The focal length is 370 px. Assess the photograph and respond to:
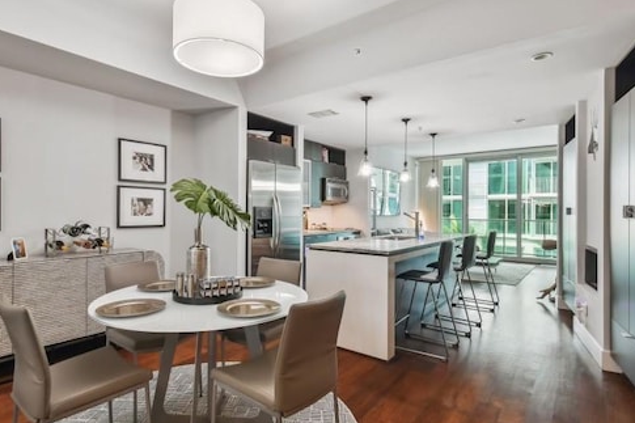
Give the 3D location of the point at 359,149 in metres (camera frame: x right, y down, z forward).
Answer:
(0.75, -1.16, 7.09)

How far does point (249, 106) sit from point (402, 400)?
325 centimetres

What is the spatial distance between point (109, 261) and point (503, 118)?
15.4ft

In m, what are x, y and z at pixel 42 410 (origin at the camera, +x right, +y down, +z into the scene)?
(-1.12, 0.81, 1.41)

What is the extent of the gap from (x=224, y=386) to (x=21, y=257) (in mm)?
2154

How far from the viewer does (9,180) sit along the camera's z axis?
9.42 feet

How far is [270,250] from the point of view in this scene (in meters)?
4.47

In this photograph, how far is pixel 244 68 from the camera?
2252mm

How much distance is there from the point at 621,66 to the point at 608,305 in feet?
6.19

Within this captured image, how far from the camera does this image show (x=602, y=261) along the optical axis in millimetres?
3255

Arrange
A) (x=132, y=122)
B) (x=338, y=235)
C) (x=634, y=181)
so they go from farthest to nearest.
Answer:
(x=338, y=235), (x=132, y=122), (x=634, y=181)

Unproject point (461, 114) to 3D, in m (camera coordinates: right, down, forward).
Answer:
(1.69, -1.15, 4.60)

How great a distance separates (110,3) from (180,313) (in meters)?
2.40

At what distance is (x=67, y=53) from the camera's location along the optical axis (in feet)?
8.42

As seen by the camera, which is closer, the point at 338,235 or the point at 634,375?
the point at 634,375

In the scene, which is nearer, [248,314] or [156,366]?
[248,314]

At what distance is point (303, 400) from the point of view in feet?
5.44

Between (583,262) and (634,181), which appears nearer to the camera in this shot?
(634,181)

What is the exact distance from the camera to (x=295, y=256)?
485 centimetres

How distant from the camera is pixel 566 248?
4846mm

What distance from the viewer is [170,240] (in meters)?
4.21

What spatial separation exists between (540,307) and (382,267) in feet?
10.2

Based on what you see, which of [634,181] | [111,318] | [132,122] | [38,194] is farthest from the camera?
[132,122]
